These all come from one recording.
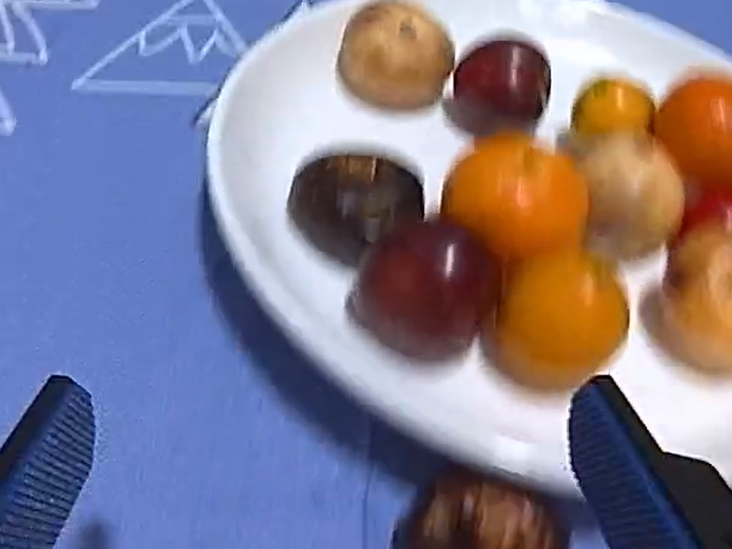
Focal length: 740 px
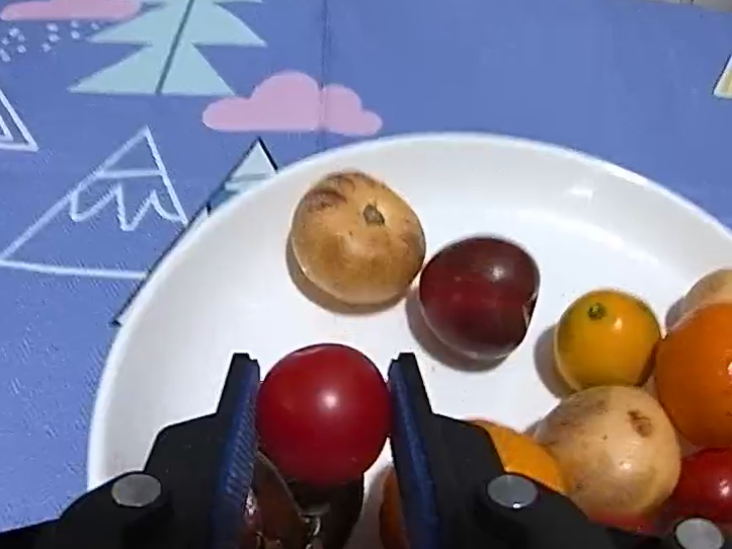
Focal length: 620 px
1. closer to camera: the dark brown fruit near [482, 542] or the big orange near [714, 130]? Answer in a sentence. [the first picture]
Checking the dark brown fruit near [482, 542] against the big orange near [714, 130], the one with less depth is the dark brown fruit.
